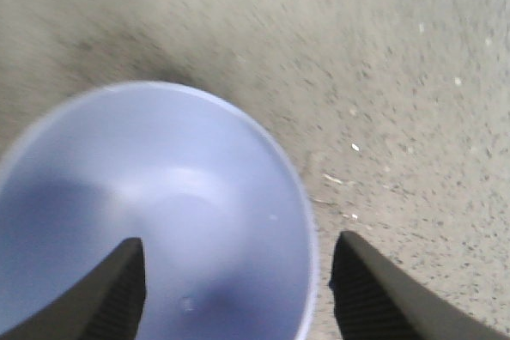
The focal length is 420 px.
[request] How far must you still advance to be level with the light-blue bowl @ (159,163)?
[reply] about 13.0 centimetres
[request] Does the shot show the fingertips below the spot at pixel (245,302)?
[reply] no
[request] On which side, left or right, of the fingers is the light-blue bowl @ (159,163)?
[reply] left
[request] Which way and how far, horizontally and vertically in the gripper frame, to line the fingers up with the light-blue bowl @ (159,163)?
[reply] left: 4.7 centimetres; down: 2.3 centimetres
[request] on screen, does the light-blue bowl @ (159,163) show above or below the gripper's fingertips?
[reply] above
